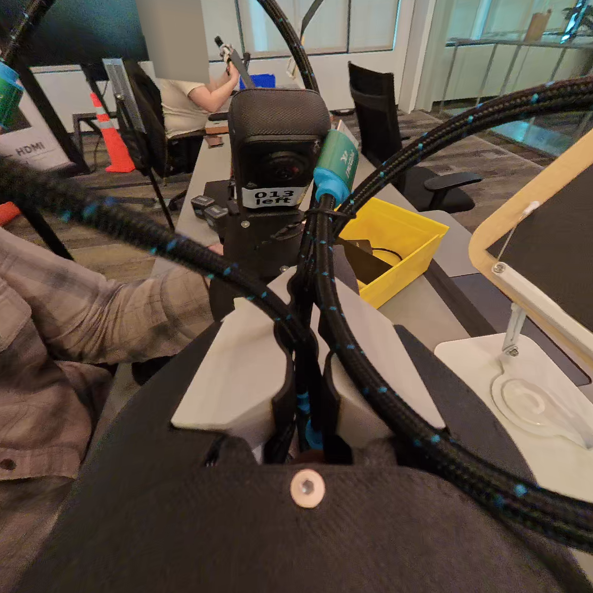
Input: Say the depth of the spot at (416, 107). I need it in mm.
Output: Roughly 4554mm.
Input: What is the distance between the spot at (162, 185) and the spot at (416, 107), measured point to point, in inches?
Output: That's roughly 167.1in.
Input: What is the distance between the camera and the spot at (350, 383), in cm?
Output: I'd estimate 7.4cm.
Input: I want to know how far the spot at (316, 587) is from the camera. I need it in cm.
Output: Depth: 3.9cm.
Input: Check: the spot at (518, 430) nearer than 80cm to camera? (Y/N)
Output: Y
